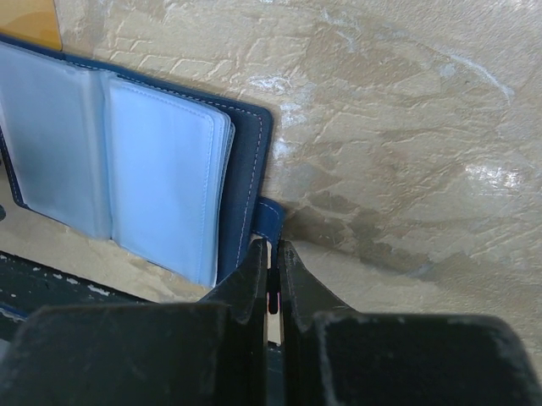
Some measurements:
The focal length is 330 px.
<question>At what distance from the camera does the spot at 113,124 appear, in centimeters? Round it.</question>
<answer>15 cm</answer>
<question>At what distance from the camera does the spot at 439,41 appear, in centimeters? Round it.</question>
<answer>11 cm</answer>
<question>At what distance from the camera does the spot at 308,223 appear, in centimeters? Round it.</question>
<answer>16 cm</answer>
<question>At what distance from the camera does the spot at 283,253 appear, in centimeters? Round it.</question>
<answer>12 cm</answer>
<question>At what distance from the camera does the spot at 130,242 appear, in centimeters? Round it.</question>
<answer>19 cm</answer>
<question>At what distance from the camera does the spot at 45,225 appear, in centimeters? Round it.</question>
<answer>22 cm</answer>
